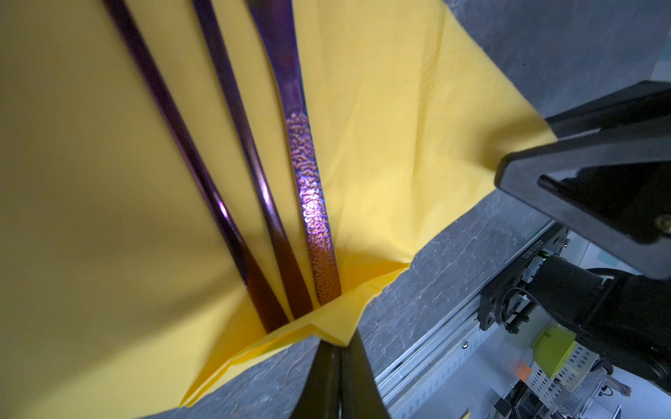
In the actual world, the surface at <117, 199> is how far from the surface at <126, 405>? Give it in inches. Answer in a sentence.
From the surface at <117, 199> to the surface at <126, 405> it is 3.2 in.
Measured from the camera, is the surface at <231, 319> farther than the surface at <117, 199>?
yep
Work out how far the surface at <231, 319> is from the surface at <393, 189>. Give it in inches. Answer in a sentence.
Going straight from the surface at <231, 319> to the surface at <393, 189> covers 3.8 in.
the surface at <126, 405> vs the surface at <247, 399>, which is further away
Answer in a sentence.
Between the surface at <247, 399> and the surface at <126, 405>, the one that lies farther from the camera is the surface at <247, 399>.
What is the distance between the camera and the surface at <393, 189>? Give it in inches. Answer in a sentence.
The camera sees the surface at <393, 189> at a depth of 4.7 in.
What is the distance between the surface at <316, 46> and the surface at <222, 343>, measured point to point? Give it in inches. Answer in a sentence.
A string stretched from the surface at <316, 46> to the surface at <222, 343> would measure 4.9 in.
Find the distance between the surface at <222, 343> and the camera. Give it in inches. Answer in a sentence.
The range from the camera to the surface at <222, 343> is 4.3 in.
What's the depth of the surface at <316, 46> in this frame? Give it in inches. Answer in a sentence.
From the lens, the surface at <316, 46> is about 3.3 in away.
